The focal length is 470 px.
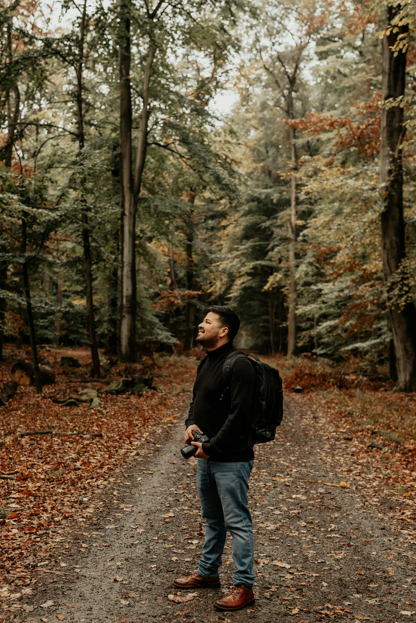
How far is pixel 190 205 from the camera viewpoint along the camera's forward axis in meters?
19.5

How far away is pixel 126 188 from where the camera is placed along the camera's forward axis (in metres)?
15.8

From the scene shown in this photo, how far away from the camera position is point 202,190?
1836 centimetres

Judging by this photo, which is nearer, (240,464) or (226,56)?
(240,464)

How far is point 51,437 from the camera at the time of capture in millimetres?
8148

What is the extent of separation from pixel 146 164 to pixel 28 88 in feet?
20.1

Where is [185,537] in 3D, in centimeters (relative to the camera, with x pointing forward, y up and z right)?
(484, -232, -23)

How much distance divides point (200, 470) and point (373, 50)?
772 inches

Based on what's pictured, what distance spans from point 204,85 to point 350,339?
41.4 ft

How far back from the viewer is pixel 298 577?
13.4 feet

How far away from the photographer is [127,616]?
132 inches

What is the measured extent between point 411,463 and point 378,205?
7914mm

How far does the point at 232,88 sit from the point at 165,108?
12.5 ft

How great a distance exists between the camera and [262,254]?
3091 cm

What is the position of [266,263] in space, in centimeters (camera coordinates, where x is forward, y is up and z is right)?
(2816, 287, 351)

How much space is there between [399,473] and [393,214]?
26.6 ft

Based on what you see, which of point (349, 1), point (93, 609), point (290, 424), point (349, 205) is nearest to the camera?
point (93, 609)

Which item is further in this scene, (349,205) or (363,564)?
(349,205)

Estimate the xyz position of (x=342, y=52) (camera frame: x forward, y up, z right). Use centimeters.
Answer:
(2033, 1113, 580)

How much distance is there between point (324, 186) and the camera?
47.2 feet

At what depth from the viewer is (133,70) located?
17.0m

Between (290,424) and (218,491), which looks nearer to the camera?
(218,491)

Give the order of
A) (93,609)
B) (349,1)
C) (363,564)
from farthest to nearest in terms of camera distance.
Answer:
(349,1) → (363,564) → (93,609)
